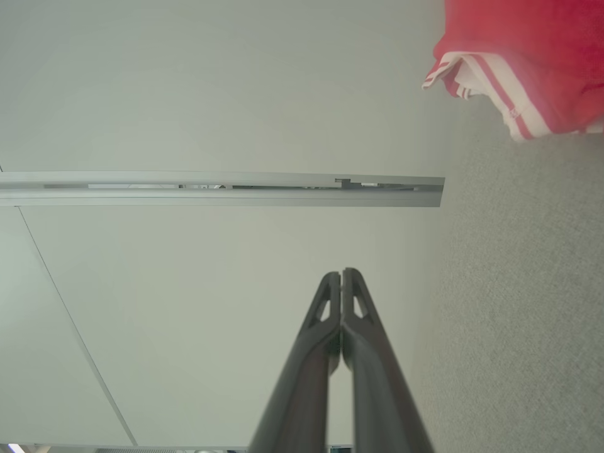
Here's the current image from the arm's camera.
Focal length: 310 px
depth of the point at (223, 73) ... 0.64 metres
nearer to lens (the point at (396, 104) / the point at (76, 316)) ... the point at (396, 104)
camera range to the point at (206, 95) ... 0.66 metres
